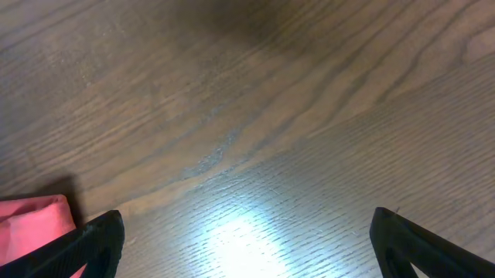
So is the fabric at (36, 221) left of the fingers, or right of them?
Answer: Left
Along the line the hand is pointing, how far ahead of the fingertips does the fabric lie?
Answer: 0.093 metres
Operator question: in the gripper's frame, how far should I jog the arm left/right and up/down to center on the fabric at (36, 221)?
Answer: 0.181 metres to the left, 0.084 metres down
